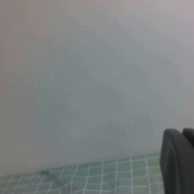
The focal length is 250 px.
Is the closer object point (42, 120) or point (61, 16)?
point (61, 16)

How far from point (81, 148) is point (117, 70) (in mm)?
298

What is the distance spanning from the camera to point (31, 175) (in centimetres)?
88.0

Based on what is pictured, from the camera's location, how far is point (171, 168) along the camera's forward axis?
0.104m

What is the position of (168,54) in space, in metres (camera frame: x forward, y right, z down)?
(0.649, 0.180, -0.107)

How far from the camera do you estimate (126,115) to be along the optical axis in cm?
74.1

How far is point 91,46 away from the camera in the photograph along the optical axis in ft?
2.164

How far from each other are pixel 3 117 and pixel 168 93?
511 millimetres

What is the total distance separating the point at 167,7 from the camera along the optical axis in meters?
0.600

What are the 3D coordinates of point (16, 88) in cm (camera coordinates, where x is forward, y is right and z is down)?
(74.0, -24.1, -2.4)

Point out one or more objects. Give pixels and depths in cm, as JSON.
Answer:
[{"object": "pale wall", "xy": [59, 73], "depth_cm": 70.2}]

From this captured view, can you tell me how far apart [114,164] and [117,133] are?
10.4 cm

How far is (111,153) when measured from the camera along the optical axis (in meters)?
0.813

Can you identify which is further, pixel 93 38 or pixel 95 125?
pixel 95 125

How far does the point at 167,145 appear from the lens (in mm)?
110

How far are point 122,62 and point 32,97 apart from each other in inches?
11.36

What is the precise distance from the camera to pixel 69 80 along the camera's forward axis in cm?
70.9
